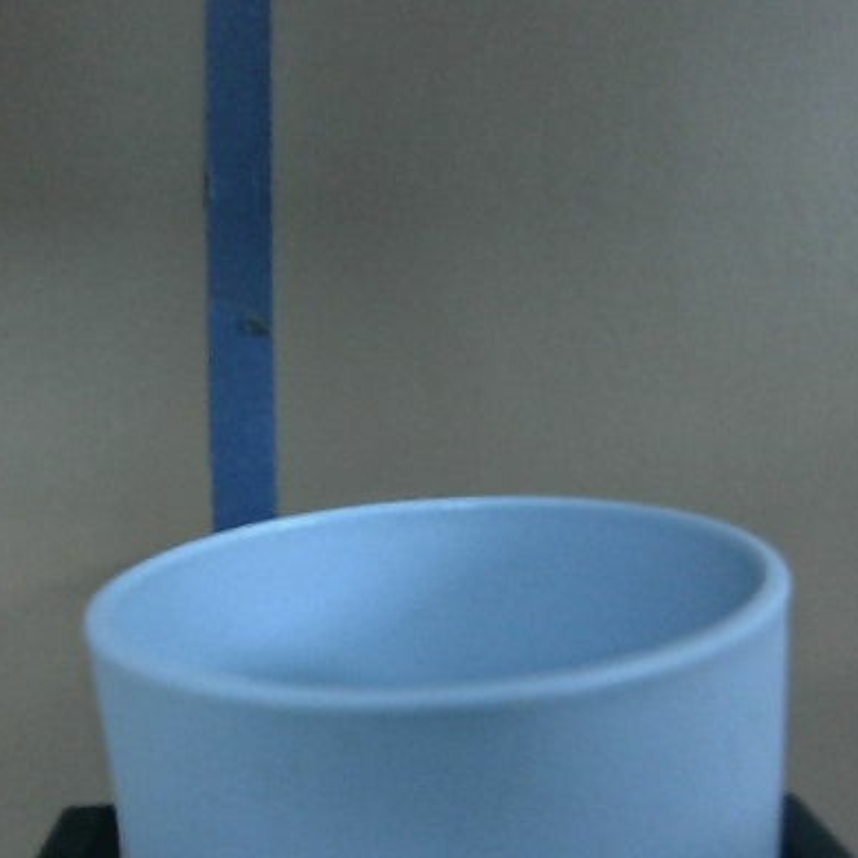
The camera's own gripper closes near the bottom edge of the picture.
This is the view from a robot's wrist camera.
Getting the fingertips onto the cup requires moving two millimetres to the right, twenty-nine millimetres up and thirty-eight millimetres back.
